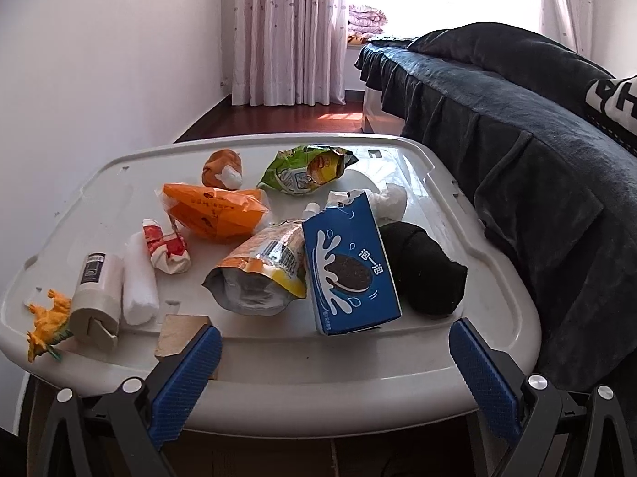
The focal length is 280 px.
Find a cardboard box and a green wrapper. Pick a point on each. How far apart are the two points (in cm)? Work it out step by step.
Cardboard box: at (351, 284), depth ≈ 16.3 cm
Green wrapper: at (298, 170), depth ≈ 32.3 cm
Gap in the image plane ≈ 12.5 cm
Depth gap = 32.3 - 16.3 = 16.0 cm
Total distance = sqrt(gap in the image plane^2 + depth gap^2) = sqrt(12.5^2 + 16.0^2) = 20.3 cm
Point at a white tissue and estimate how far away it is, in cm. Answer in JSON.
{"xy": [140, 302], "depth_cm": 18.3}
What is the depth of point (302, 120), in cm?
163.9
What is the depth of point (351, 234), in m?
0.172
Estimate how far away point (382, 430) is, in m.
0.161
